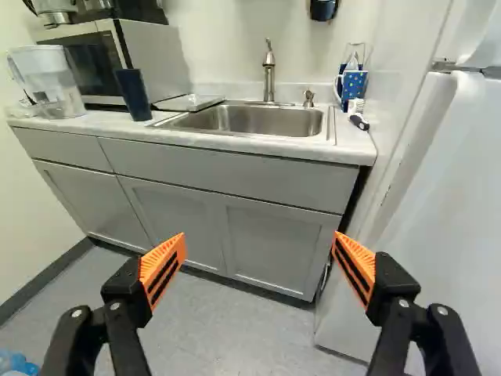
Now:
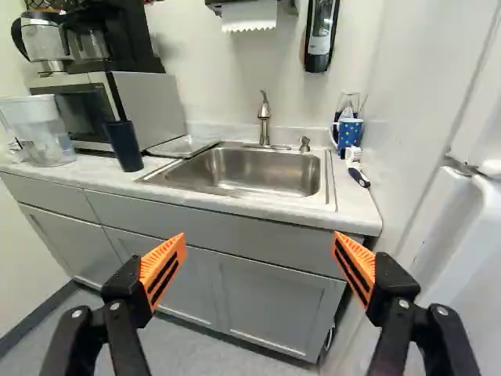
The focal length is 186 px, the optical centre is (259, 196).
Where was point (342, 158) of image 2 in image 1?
[345, 111]
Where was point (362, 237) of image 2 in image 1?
[358, 168]
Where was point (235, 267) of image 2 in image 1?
[241, 209]
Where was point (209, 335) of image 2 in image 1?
[216, 281]
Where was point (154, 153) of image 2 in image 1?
[161, 108]
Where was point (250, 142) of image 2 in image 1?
[254, 100]
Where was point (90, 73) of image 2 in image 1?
[97, 20]
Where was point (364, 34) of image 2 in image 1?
out of view
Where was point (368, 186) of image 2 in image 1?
[367, 129]
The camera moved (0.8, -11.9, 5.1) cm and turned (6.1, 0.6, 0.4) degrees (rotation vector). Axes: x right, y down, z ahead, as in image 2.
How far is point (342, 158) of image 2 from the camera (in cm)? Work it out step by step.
Same point in image 1: (345, 111)
Lens distortion: small
With the camera's turn undone = (345, 111) rotated by (-6.1, -0.6, -0.4) degrees = (339, 134)
Shift in y = 134 - 158 = -24 px
Pixels from centre = 134 - 196 = -62 px
Depth = (focal length × move down - pixels from centre × move ahead) / shift = (186 × (-11.9) - (-62) × 5.1) / (-24) = (-2213.4 - (-316.2)) / (-24) = -1897.2 / (-24) = 79.0 cm
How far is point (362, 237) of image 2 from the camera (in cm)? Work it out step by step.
Same point in image 1: (358, 168)
Lens distortion: small
With the camera's turn undone = (358, 168) rotated by (-6.1, -0.6, -0.4) degrees = (354, 187)
Shift in y = 187 - 237 = -50 px
Pixels from centre = 187 - 196 = -9 px
Depth = (focal length × move down - pixels from centre × move ahead) / shift = (186 × (-11.9) - (-9) × 5.1) / (-50) = (-2213.4 - (-45.9)) / (-50) = -2167.5 / (-50) = 43.4 cm
